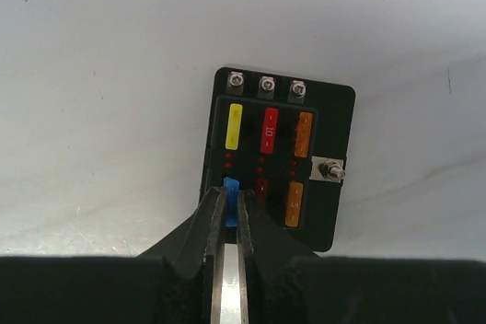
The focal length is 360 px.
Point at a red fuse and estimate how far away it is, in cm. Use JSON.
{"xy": [271, 114], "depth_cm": 16.4}
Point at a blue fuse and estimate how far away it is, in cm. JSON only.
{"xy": [232, 185], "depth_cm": 14.8}
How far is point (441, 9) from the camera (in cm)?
18.5
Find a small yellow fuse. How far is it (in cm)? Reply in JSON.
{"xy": [234, 119], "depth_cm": 16.3}
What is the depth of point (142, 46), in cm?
17.2
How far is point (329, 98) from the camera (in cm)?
17.6
